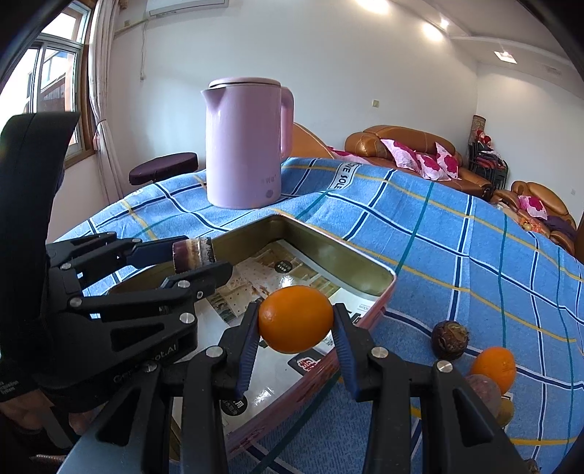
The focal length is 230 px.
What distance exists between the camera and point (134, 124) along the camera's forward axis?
1.457 m

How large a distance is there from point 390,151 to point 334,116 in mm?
711

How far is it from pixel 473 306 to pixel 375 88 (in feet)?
9.086

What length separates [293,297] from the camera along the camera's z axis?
0.351 feet

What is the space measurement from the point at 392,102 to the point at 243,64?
1807 millimetres

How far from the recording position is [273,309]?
104 mm

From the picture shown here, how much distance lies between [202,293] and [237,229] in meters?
0.102

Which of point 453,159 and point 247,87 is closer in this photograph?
point 247,87

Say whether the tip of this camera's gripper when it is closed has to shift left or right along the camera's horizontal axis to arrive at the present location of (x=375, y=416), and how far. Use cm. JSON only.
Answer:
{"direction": "right", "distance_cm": 2.1}

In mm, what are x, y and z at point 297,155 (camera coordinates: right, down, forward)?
(15, -456, 1004)

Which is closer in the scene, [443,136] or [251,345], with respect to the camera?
[251,345]

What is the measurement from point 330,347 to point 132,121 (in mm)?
2387

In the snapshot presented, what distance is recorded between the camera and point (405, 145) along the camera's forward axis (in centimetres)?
215.5

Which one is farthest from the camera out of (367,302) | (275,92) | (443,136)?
(443,136)

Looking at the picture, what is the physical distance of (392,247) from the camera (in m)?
0.275

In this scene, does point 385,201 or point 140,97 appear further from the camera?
point 140,97

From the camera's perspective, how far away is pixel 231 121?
10.87 inches

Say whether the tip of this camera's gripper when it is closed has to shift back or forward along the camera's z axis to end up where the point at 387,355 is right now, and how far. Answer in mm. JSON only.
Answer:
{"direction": "back", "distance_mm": 59}

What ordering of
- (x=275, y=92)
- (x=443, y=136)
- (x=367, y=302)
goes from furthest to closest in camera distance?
(x=443, y=136) → (x=275, y=92) → (x=367, y=302)

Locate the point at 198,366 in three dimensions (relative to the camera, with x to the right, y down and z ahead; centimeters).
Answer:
(-3.3, 4.0, 6.4)

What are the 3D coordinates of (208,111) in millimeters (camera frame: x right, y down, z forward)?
(-132, -216, 277)

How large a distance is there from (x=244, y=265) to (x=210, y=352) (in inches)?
6.67

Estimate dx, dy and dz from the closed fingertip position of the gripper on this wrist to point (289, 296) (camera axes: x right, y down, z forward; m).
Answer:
(-0.004, -0.014, -0.022)

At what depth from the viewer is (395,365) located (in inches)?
2.52

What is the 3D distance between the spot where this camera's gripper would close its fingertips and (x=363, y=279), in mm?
90

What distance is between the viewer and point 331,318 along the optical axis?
0.343ft

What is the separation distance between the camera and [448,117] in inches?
95.07
